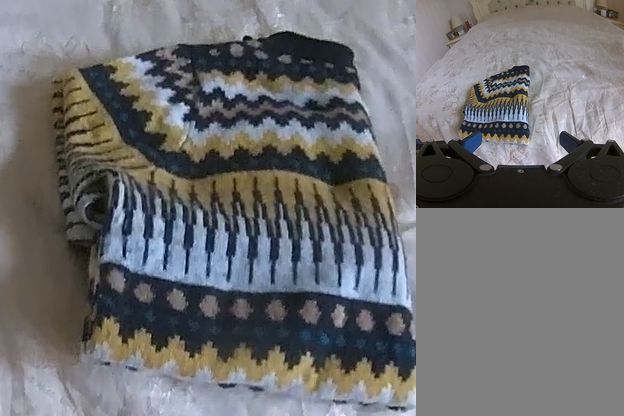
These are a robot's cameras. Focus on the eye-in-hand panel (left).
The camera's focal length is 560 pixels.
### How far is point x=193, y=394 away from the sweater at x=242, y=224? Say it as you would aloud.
four inches

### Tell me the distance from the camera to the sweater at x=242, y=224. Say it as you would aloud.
eleven inches

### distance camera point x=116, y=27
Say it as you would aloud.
eighteen inches

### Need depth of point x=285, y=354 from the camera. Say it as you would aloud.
eleven inches

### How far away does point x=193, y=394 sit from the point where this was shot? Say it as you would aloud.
eleven inches

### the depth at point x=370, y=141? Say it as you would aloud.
fourteen inches

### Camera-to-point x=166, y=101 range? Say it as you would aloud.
fourteen inches

